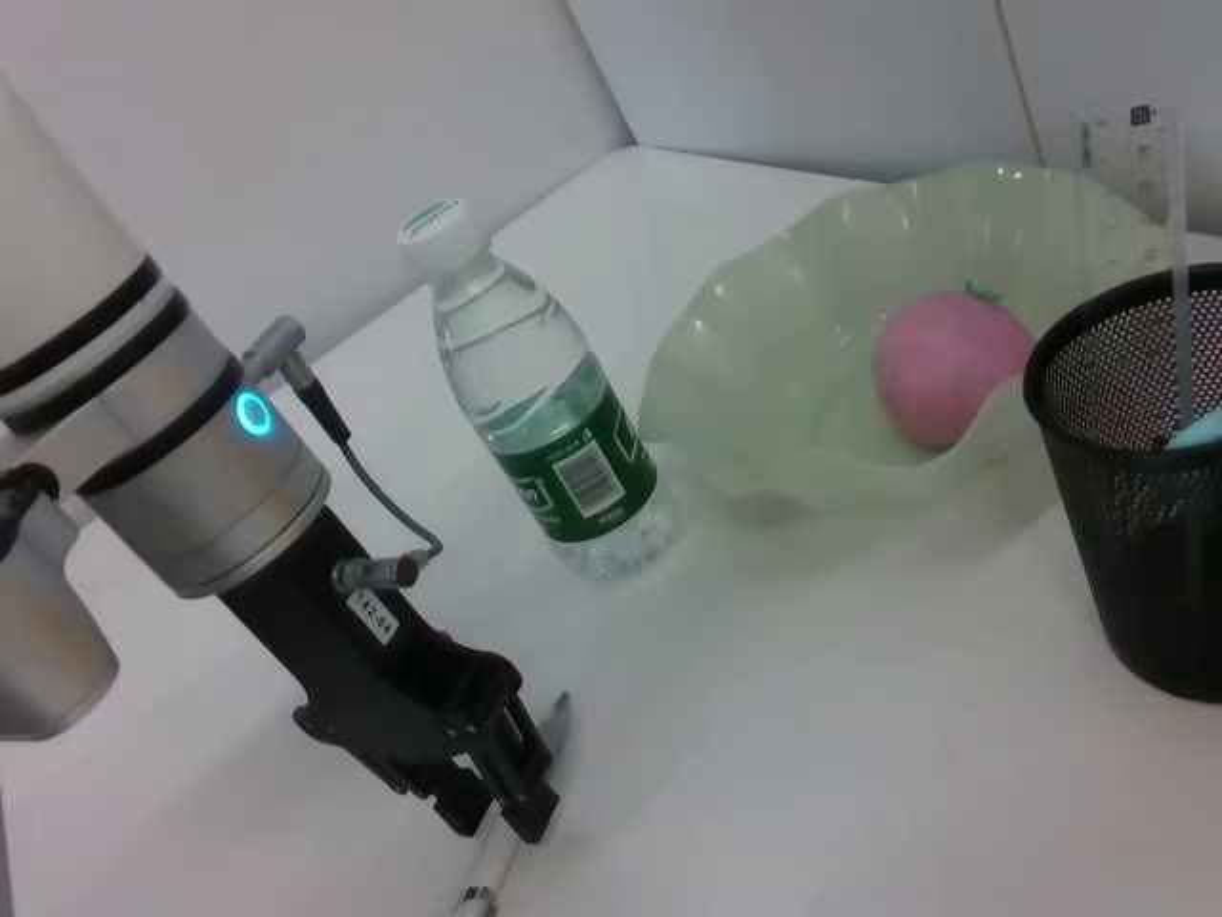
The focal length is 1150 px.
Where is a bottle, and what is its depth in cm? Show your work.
Pixel: (537, 419)
Edge pixels: (424, 208), (638, 566)
Size in pixels = √((638 - 424)² + (566 - 208)²) = 417 px
True size ≈ 17.8 cm
Distance from the camera = focal length · true size / size in pixels = 1150 · 17.8 / 417 = 49.1 cm
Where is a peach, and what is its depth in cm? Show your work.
Pixel: (953, 369)
Edge pixels: (890, 417), (997, 300)
Size in pixels = √((997 - 890)² + (417 - 300)²) = 159 px
True size ≈ 6.2 cm
Distance from the camera = focal length · true size / size in pixels = 1150 · 6.2 / 159 = 44.8 cm
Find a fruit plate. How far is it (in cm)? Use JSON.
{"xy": [764, 402], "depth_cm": 54.9}
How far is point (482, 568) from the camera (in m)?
0.572
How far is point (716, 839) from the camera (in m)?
0.388
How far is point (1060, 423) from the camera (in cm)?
34.4
